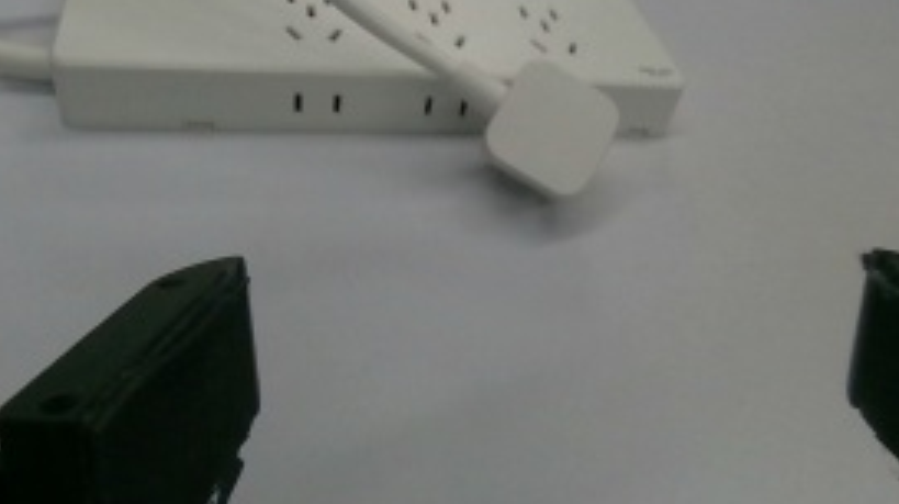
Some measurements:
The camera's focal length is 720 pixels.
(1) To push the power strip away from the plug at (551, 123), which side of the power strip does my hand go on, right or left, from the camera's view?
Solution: Right.
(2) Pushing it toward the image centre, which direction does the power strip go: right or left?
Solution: Right.
